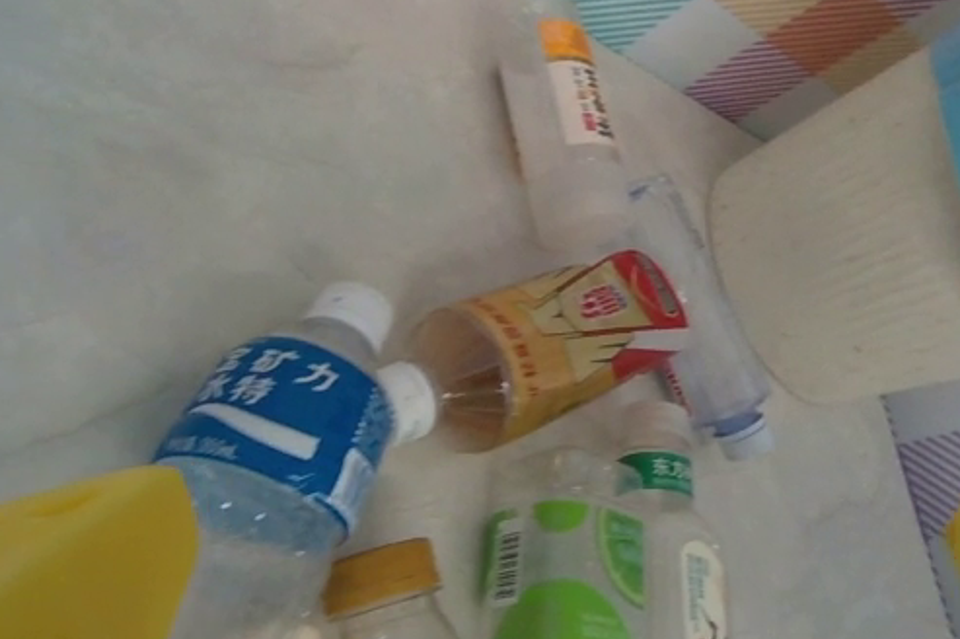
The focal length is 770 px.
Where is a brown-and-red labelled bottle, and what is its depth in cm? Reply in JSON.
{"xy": [544, 343], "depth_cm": 32.2}
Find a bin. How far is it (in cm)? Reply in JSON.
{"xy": [873, 246], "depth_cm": 49.9}
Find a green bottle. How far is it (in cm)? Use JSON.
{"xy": [581, 589], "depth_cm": 29.5}
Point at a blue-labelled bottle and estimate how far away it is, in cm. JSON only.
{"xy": [279, 421], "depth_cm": 23.0}
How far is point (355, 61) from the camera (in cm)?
40.0
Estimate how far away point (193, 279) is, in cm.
29.1
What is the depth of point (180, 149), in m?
0.308
